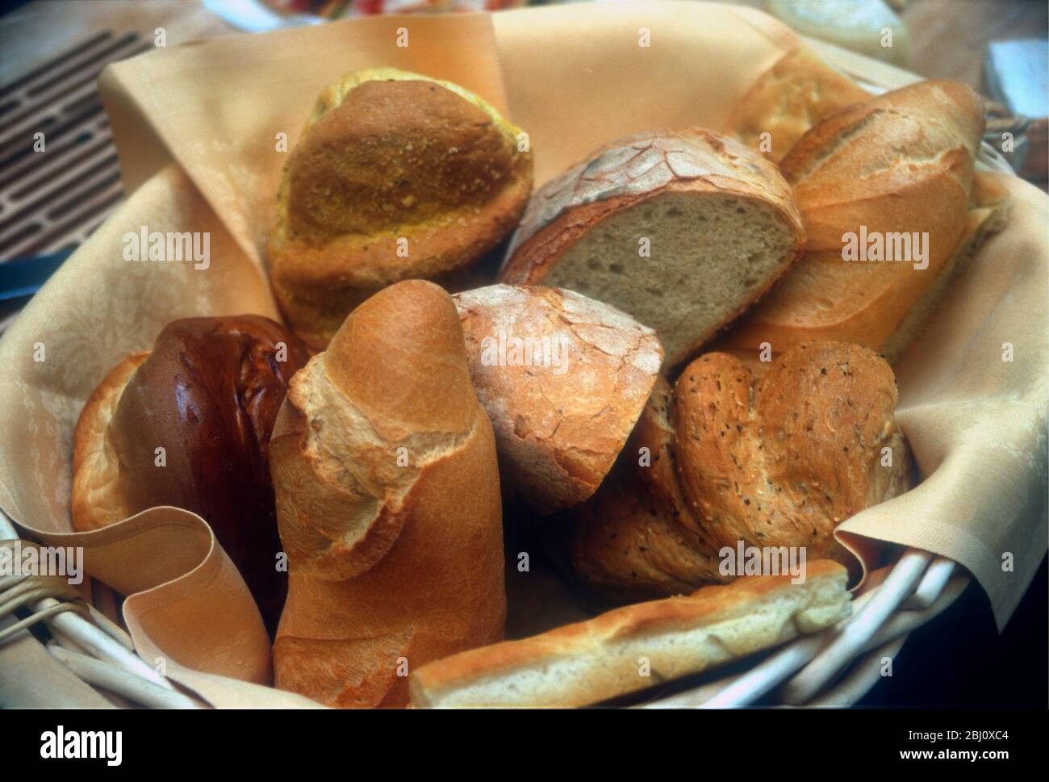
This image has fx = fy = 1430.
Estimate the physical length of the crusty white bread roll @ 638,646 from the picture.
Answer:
Roughly 141mm.
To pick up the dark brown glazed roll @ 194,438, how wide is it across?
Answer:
About 71mm.
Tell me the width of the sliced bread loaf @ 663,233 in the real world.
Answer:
Maybe 117mm.
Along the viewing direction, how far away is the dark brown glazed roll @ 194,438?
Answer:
That's 515mm.
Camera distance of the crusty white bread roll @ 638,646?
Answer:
Estimated at 451mm.
